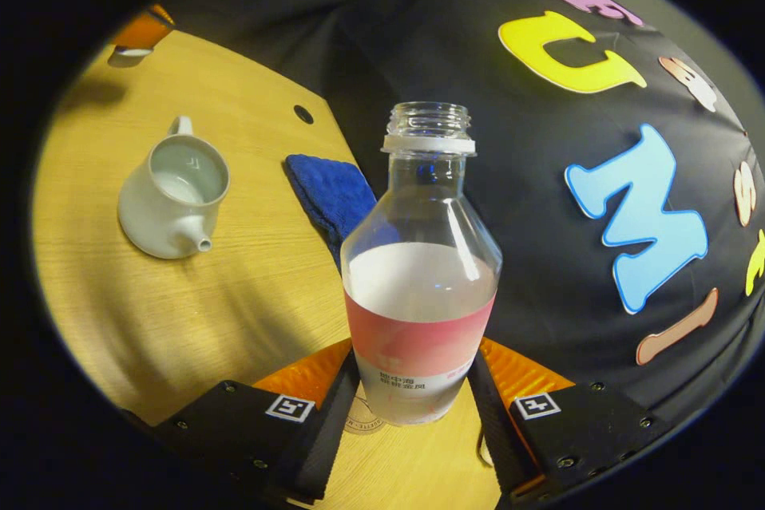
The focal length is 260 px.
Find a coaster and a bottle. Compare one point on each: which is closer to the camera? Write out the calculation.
Coaster: at (364, 416), depth ≈ 18.0 cm
Bottle: at (418, 270), depth ≈ 7.2 cm
Comparison: 7.2 < 18.0
Closer: bottle
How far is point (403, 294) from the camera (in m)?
0.07
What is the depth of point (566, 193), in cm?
41.9
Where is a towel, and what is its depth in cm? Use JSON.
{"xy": [330, 191], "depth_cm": 32.7}
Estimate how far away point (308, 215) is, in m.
0.31
